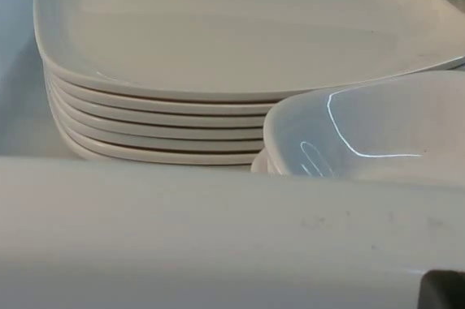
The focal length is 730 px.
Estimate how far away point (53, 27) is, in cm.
41.6
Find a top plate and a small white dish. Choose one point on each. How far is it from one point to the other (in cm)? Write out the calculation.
Top plate: pixel (269, 11), depth: about 45.7 cm
Small white dish: pixel (432, 127), depth: about 31.4 cm
Offset in the image plane: about 9.3 cm
Depth offset = 45.7 - 31.4 = 14.3 cm
Distance = sqrt(offset in the image plane^2 + depth offset^2) = sqrt(9.3^2 + 14.3^2) = 17.1 cm
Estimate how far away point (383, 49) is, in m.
0.41
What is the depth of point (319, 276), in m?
0.13
